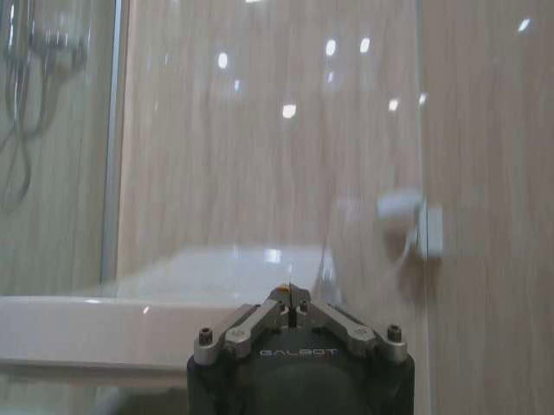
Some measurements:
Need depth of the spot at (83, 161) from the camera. 88.3 cm.
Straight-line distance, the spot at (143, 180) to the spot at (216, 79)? 34.6 cm.
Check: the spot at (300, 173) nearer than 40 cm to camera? No.
